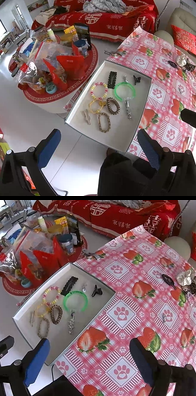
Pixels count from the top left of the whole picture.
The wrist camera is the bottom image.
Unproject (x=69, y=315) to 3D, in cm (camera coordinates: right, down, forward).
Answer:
(-8.6, 5.3, 32.6)

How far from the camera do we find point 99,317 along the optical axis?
0.33 meters

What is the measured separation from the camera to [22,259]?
1.491 ft

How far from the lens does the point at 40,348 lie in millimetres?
87

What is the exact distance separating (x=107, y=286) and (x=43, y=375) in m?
0.88

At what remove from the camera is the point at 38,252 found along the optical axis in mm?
488

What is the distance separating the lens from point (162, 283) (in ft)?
1.28

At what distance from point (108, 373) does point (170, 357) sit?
0.21m

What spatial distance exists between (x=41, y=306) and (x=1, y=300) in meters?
1.17

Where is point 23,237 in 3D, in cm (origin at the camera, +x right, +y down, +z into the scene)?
(-53.3, -47.3, 59.4)

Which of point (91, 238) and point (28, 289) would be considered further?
point (91, 238)

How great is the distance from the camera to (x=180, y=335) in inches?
11.73

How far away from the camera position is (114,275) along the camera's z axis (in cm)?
40.1

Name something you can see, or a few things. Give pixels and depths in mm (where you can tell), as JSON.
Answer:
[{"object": "dark hair tie", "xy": [168, 280]}, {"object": "checkered counter", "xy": [146, 302], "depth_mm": 352}, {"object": "small clip", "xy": [164, 317], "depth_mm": 326}]

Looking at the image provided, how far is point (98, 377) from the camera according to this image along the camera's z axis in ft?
0.82

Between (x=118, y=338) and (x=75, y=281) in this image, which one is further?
(x=75, y=281)

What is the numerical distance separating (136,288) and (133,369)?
0.878ft
